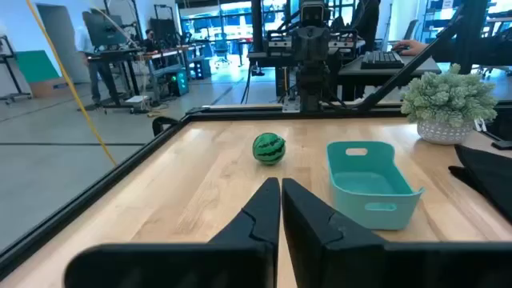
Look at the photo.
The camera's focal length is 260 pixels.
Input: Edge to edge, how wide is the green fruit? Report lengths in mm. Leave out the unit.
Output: 58
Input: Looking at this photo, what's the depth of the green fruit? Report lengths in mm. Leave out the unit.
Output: 460
